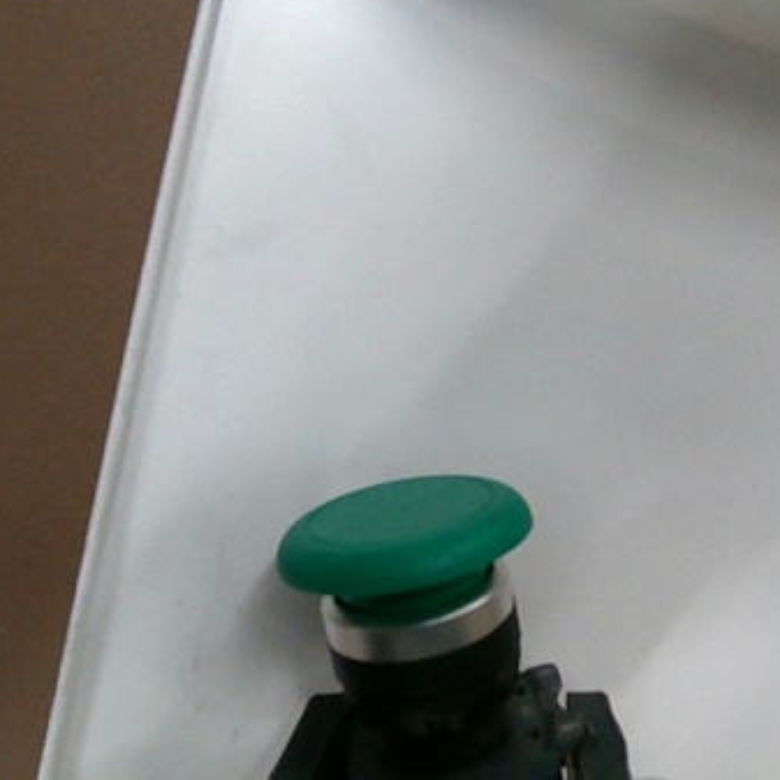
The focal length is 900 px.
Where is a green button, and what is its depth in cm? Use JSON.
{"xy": [406, 549], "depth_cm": 12.5}
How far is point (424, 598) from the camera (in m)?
0.127
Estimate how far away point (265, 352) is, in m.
0.153
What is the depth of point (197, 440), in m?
0.152
